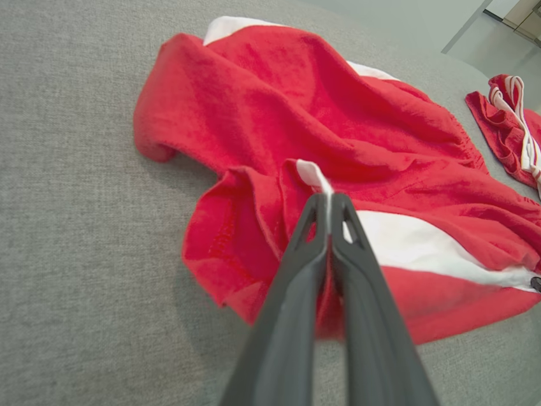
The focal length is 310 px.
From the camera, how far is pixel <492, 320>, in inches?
7.8 in
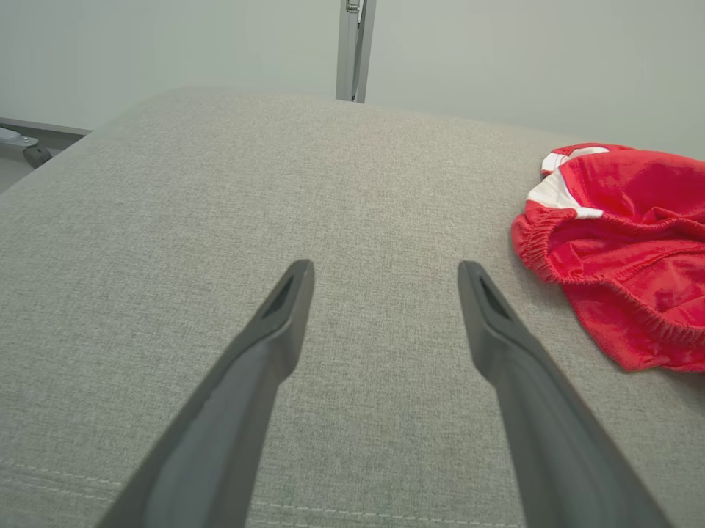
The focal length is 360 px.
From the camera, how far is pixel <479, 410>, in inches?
7.5 in
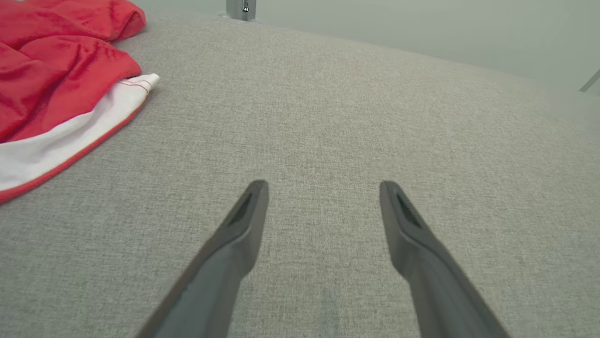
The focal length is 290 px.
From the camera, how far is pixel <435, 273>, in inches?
2.6 in
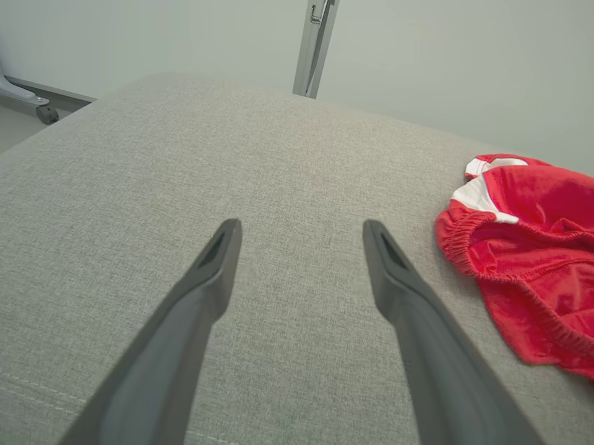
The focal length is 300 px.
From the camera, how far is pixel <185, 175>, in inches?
10.4 in
